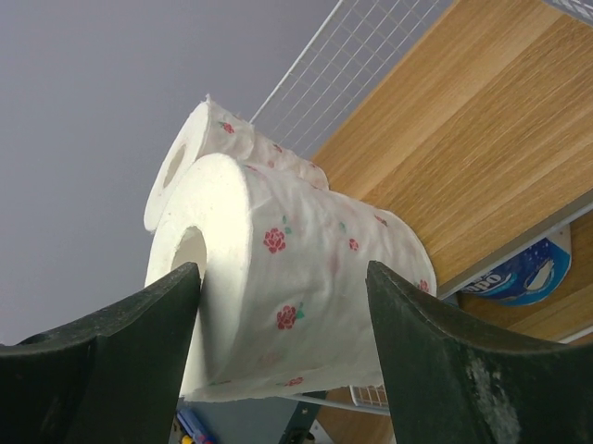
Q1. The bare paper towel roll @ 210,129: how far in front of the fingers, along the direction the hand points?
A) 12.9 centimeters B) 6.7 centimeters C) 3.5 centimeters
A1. A

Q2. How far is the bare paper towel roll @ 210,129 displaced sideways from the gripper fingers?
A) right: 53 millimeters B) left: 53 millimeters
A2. B

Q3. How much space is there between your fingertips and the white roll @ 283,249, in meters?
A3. 0.019 meters

